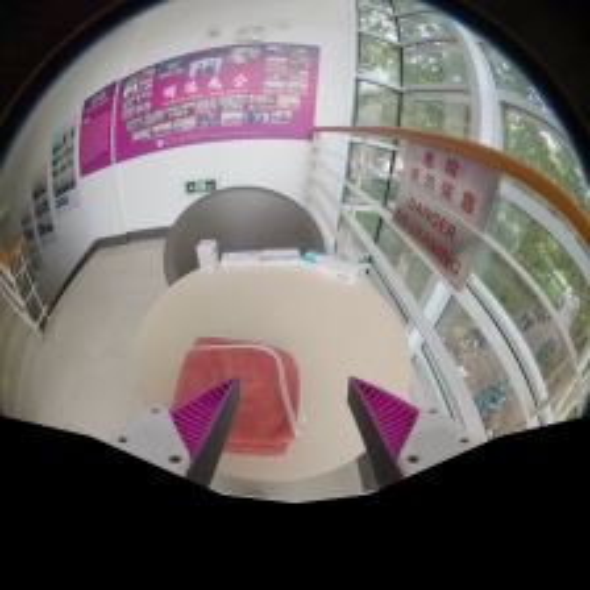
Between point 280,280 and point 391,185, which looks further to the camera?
point 391,185

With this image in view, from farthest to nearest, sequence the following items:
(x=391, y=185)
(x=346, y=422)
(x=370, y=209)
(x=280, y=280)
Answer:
(x=370, y=209), (x=391, y=185), (x=280, y=280), (x=346, y=422)

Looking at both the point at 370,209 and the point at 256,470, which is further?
the point at 370,209

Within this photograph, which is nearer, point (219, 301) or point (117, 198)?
point (219, 301)

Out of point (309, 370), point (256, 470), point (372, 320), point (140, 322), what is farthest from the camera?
point (140, 322)

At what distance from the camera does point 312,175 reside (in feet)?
6.71

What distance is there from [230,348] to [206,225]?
93.7cm

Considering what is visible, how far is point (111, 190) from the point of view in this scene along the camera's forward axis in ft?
5.92

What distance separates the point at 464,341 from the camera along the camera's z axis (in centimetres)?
144.6

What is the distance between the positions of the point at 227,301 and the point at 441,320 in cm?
190.9

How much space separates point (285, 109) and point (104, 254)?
8.753 feet

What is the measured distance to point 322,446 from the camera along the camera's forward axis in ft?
0.95

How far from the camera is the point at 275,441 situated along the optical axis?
0.27 metres

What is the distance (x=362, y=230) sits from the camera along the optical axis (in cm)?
109.5

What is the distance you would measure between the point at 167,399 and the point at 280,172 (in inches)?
89.89

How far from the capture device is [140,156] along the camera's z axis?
66.23 inches

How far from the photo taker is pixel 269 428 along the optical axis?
283 millimetres

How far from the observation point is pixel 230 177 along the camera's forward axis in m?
2.08

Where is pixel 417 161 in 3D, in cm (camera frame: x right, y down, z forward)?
(37.2, -40.3, 54.2)

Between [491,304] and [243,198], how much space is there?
6.063 feet

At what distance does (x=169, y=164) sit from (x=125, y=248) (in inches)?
45.24

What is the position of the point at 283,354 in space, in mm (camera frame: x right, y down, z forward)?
(-20, 100, 377)

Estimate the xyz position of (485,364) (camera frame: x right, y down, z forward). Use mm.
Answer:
(1417, 525, 1191)
